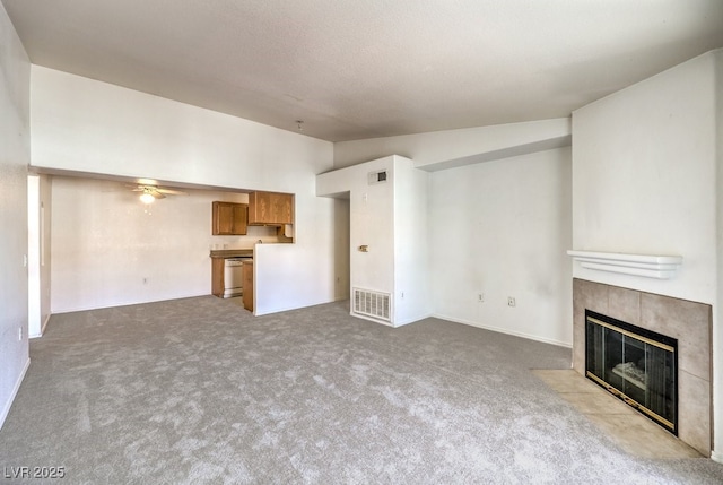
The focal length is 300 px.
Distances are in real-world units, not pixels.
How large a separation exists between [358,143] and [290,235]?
81.6 inches

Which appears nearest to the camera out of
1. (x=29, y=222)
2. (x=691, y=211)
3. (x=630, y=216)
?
(x=691, y=211)

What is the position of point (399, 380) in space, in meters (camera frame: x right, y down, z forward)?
(0.34, 1.24, 2.72)

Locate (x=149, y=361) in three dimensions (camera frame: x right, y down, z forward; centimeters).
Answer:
(-219, 123, 312)

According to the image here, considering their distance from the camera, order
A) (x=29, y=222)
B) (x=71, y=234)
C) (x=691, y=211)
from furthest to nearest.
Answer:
(x=71, y=234)
(x=29, y=222)
(x=691, y=211)

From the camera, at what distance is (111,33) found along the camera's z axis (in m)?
2.46

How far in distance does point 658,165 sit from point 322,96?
10.1 feet

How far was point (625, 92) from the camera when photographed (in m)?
2.48

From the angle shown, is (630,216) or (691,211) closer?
(691,211)

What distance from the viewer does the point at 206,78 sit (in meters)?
3.21

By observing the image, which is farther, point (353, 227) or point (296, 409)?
point (353, 227)

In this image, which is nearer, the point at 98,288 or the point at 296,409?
the point at 296,409

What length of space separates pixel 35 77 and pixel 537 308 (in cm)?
619

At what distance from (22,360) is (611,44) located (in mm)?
5267

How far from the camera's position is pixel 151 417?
2.15m

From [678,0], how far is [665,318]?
193cm

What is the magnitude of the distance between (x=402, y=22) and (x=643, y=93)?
1.96m

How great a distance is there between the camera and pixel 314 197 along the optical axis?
5.70m

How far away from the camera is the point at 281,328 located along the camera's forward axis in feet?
14.0

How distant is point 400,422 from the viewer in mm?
2102

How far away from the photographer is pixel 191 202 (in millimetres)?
6457

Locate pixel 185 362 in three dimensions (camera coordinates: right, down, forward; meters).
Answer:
(-1.81, 1.23, 3.11)

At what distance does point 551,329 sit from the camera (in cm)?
367
